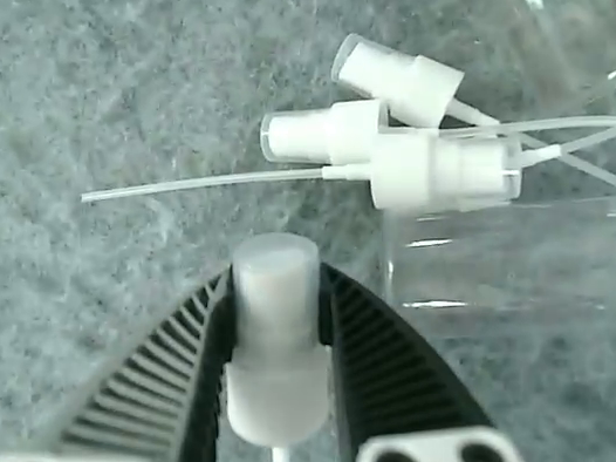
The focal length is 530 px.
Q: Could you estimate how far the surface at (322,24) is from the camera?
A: 18.4cm
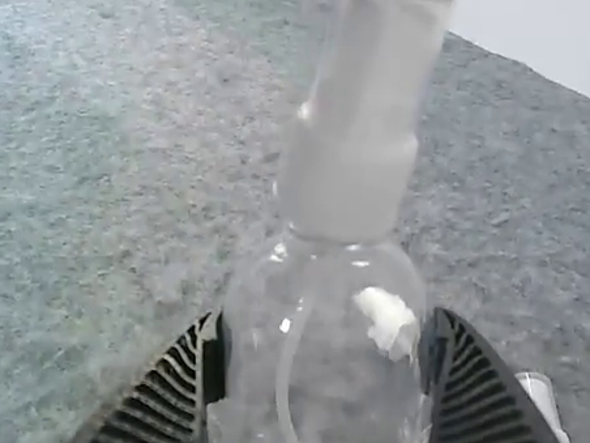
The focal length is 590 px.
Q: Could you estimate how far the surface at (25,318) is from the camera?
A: 26.0cm
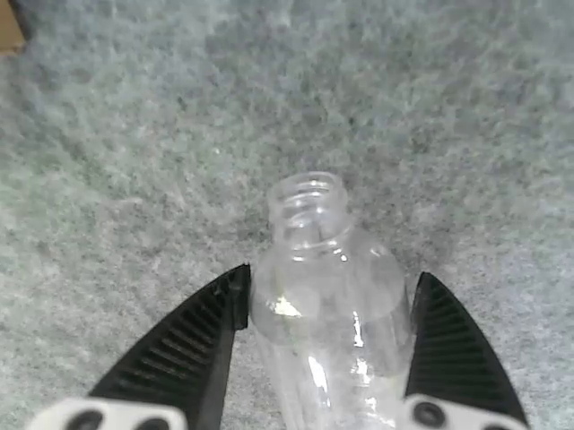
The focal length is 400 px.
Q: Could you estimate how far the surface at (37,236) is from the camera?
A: 13.1cm
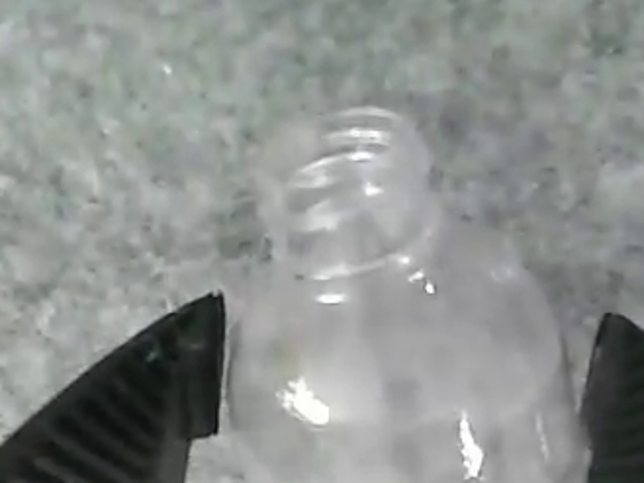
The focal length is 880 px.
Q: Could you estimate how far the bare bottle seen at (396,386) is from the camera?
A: 12.7cm
